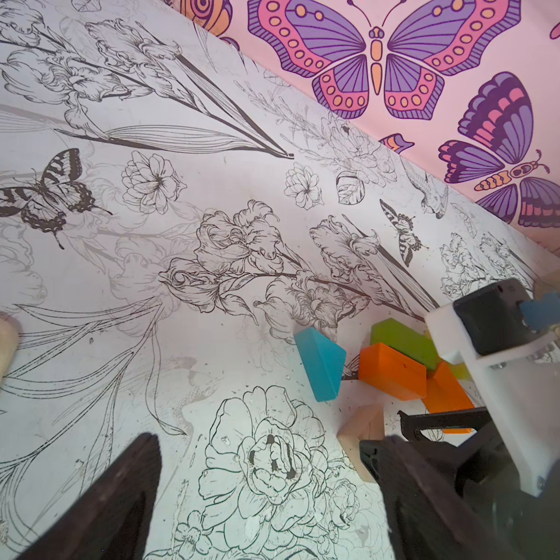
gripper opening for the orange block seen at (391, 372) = 3.9 cm
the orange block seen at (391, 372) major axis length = 7.0 cm
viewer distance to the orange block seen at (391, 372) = 29.5 cm
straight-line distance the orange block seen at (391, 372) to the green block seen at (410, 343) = 4.5 cm
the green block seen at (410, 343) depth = 32.2 cm
